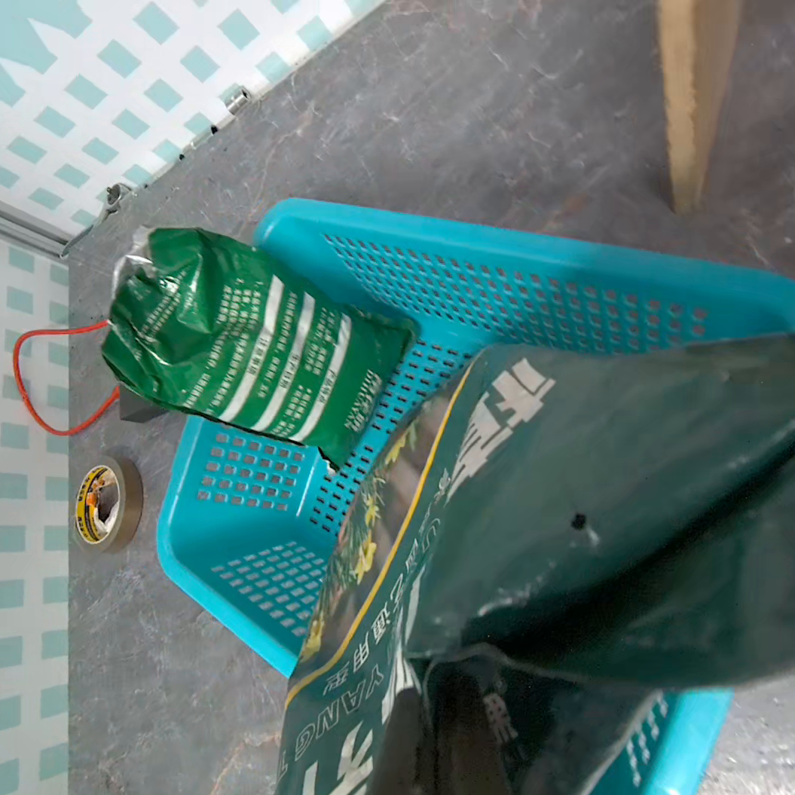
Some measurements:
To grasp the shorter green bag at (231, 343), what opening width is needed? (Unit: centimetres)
approximately 10.8 cm

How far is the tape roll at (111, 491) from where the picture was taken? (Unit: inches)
approximately 22.2 in

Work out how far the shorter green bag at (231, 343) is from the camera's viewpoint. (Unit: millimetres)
approximately 321 mm

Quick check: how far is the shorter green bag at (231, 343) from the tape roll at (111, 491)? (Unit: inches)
approximately 14.0 in

